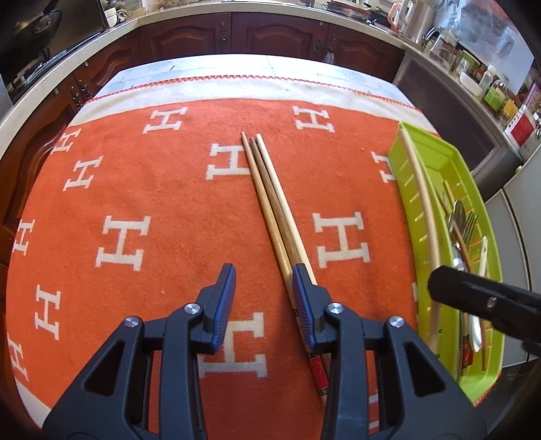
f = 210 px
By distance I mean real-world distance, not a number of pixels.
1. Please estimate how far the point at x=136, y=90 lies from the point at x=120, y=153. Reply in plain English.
They're about 15.7 cm apart.
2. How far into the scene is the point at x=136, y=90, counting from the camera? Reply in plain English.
I'd estimate 24.3 cm.
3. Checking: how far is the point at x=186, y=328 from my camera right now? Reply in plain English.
Close to 6.5 cm.
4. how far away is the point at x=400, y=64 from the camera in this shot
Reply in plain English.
I'd estimate 62.9 cm.
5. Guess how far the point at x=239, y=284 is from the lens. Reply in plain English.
Depth: 13.1 cm.
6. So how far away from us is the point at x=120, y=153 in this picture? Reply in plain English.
It's 17.6 cm away.
